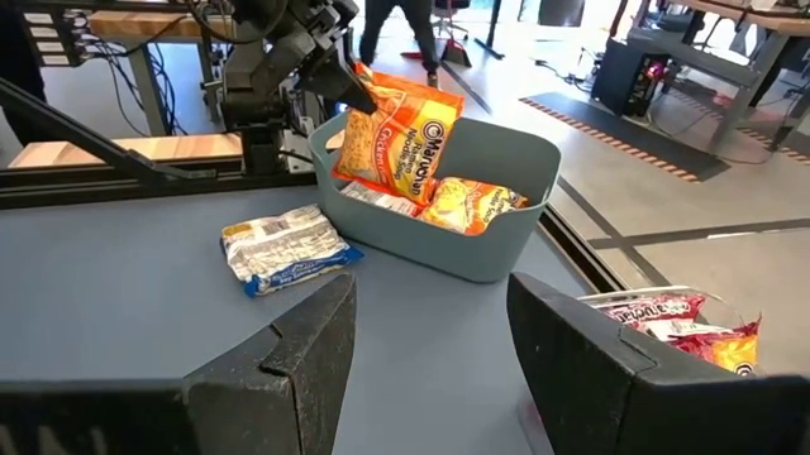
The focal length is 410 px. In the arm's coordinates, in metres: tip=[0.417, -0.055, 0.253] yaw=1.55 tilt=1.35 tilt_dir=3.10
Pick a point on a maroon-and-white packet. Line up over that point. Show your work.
Maroon-and-white packet: pixel (658, 315)
Where the gripper would land: below the image
Error right in the image: about 0.181 m
Error up in the image: about 0.128 m
Image right, in the arm's axes = (cos(yaw), sin(yaw)) = (cos(1.55), sin(1.55)) = (0.021, 1.000)
Image up, in the arm's axes = (-sin(yaw), cos(yaw)) = (-1.000, 0.021)
Move = error right * image right + error up * image up = 0.181 * (0.021, 1.000) + 0.128 * (-1.000, 0.021) = (-0.124, 0.184) m
New position = tip + move = (0.417, -0.055) + (-0.124, 0.184) = (0.293, 0.129) m
Distance to move = sqrt((-0.124)^2 + 0.184^2) = 0.222 m
Lined up before the move (within 0.02 m)? 0.222 >= 0.02, so no
